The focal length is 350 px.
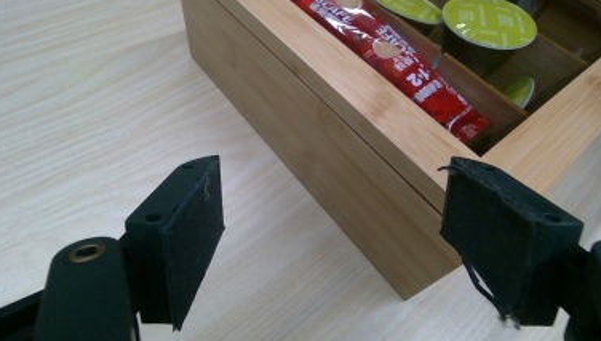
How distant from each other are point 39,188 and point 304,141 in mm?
155

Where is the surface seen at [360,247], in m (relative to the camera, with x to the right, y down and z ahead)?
(0.034, 0.043, 0.195)

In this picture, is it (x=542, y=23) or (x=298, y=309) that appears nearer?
(x=298, y=309)

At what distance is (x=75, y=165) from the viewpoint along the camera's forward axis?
21.0cm

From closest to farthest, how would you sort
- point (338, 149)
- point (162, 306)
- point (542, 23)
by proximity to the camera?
point (162, 306) < point (338, 149) < point (542, 23)

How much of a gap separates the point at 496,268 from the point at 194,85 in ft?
0.76

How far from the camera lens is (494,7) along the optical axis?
204 mm

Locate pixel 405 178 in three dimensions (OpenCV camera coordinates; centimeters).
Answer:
(4.1, 0.3, 13.6)

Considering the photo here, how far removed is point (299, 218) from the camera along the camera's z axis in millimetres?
205

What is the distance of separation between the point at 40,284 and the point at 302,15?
0.19 metres

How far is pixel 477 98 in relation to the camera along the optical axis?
0.586 feet

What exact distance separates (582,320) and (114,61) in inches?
11.65

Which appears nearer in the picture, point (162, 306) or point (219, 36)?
point (162, 306)

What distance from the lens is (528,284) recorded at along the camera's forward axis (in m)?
0.07

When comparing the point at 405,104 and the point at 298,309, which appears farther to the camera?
the point at 298,309

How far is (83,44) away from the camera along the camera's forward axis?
0.875 feet

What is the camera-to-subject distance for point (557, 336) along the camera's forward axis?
0.18 metres

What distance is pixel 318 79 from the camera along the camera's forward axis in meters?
0.15

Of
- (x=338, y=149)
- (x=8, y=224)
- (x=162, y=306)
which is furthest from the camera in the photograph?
(x=8, y=224)

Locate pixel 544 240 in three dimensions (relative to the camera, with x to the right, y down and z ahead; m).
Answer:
(0.046, 0.013, 0.064)

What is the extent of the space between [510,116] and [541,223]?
126 mm

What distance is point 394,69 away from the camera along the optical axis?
0.549ft

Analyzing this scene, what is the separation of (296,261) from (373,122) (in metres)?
0.09
